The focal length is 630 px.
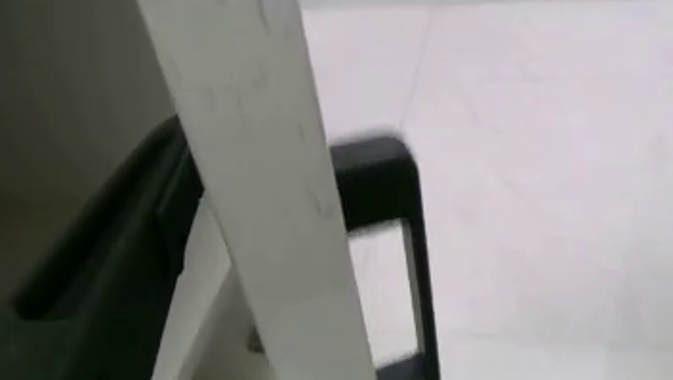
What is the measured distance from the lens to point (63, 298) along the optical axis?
0.088 metres

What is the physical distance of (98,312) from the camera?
8.5 cm

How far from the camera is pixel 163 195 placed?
0.345 ft

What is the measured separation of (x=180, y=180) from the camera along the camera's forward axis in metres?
0.109
